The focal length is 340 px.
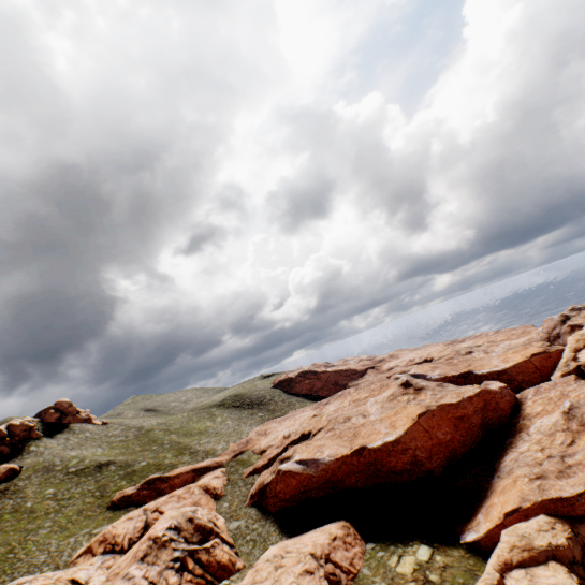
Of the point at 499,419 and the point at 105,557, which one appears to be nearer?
the point at 105,557

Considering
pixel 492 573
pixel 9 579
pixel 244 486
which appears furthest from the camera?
pixel 244 486

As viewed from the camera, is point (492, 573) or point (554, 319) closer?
point (492, 573)

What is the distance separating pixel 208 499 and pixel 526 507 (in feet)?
126

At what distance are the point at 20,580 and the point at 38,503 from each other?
26802 mm

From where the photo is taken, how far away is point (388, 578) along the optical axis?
31.2 meters

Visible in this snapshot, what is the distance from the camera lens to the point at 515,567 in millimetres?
27018

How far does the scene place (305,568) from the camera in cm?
2978

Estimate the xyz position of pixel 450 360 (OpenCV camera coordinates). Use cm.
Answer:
(3510, 1567, 7759)

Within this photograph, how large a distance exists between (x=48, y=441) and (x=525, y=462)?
8326 centimetres

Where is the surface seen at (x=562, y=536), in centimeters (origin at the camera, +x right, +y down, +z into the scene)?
(2207, 2012, 2787)

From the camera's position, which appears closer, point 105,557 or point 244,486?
point 105,557

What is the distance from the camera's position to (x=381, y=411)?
55.4m

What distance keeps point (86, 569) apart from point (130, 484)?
2033 centimetres

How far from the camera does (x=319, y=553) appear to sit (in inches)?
1275

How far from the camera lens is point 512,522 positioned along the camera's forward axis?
103ft

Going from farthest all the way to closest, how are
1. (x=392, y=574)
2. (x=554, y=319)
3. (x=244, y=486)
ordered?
(x=554, y=319), (x=244, y=486), (x=392, y=574)

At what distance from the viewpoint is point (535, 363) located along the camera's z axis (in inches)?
2443

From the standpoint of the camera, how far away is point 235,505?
4610 centimetres

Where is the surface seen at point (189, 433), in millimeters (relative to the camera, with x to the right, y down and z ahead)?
(-22792, 31333, 72831)

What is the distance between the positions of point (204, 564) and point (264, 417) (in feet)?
146

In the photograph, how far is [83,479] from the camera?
2217 inches

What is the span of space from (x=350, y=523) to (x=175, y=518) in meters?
19.8
